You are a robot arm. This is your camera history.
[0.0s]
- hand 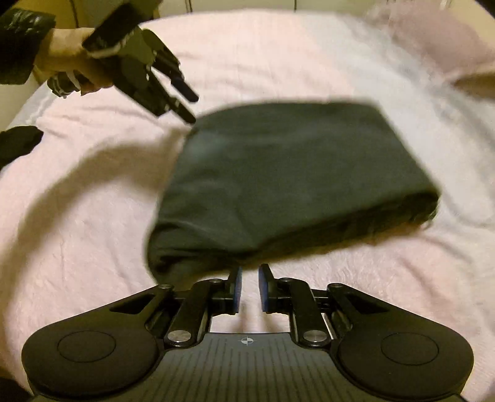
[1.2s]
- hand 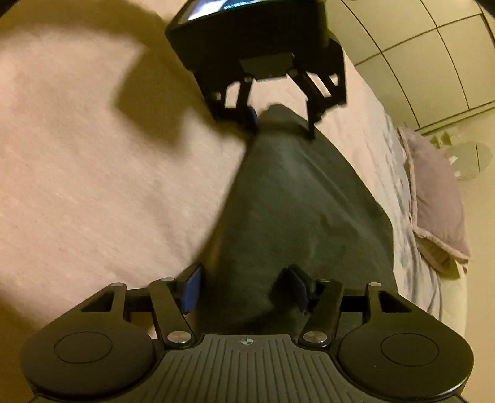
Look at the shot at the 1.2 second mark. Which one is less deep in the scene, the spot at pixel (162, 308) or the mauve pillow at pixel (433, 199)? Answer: the spot at pixel (162, 308)
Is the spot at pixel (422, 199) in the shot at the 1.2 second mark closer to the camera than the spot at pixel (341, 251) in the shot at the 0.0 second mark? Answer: no
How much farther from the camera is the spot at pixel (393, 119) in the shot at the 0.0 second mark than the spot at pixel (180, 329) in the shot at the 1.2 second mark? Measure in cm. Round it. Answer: 24 centimeters
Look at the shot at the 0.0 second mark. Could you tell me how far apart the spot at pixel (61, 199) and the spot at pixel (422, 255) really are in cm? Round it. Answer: approximately 48 centimeters
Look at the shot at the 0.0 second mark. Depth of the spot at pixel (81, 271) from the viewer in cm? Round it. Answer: approximately 21 centimeters
